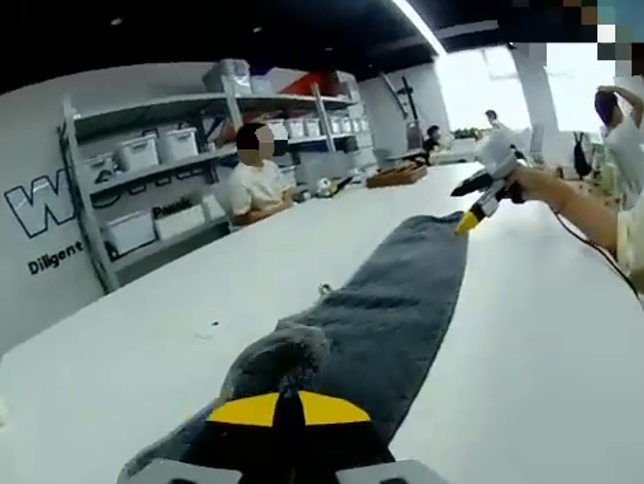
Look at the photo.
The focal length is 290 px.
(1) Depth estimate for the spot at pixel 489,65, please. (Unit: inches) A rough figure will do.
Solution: 168 in.
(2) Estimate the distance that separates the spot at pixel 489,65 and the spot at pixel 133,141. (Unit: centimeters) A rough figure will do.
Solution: 611 cm.
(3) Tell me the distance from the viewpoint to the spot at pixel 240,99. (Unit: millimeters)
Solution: 2676 mm.
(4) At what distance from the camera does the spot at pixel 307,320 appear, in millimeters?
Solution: 359 mm.
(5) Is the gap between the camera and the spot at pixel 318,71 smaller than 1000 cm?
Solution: Yes.
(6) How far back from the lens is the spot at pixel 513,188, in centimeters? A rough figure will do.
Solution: 46 cm.
